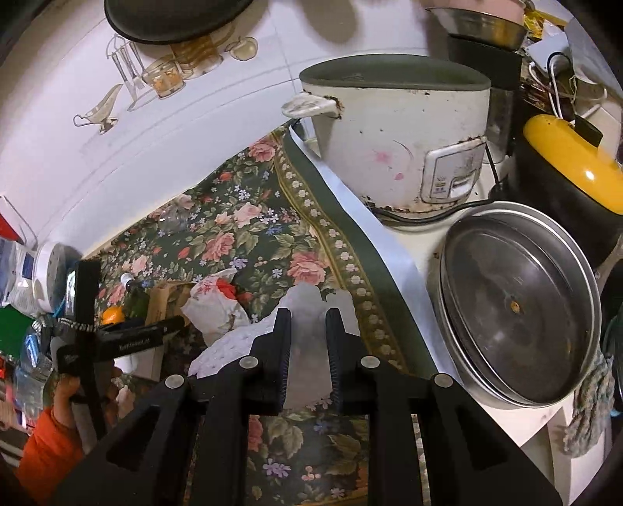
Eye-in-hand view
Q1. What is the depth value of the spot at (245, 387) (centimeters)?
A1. ~6.7cm

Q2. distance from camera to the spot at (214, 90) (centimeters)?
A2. ~30.8cm

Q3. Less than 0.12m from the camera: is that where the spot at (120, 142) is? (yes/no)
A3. no

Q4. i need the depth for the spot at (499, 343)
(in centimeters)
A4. ~14.0cm

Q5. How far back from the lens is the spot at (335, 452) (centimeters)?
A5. ~16.8cm

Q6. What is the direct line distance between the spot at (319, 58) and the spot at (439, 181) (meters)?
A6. ~0.300m

